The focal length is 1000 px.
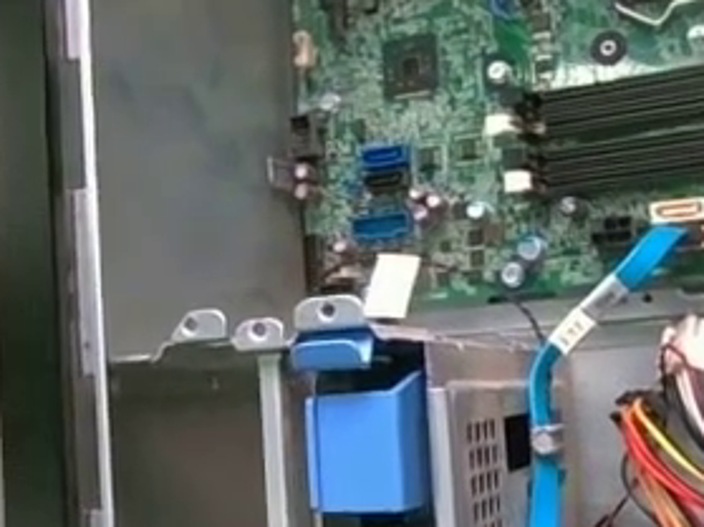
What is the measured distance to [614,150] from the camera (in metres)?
0.341

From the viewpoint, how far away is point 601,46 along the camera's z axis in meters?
0.350

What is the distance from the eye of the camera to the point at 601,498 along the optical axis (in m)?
0.344

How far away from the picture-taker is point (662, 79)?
0.336 m

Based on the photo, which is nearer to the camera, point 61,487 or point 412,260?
point 61,487

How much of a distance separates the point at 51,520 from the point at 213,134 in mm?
157

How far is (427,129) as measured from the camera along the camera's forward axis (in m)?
0.375

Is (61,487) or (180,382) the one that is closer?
(61,487)

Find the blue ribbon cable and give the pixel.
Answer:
[546,487]

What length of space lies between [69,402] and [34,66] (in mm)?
82

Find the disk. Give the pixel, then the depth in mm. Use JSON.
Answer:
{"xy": [367, 442], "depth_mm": 220}

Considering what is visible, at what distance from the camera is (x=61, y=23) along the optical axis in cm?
25.3

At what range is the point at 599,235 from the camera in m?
0.335

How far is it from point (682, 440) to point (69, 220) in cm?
20.6

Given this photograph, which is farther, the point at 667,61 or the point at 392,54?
the point at 392,54

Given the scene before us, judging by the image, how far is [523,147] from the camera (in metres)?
0.349

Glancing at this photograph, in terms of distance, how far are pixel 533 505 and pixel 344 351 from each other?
3.83 inches

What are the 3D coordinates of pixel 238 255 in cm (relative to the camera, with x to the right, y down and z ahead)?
(-3.9, -0.2, 35.2)

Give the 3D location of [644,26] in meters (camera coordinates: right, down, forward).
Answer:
(0.100, -0.081, 0.346)
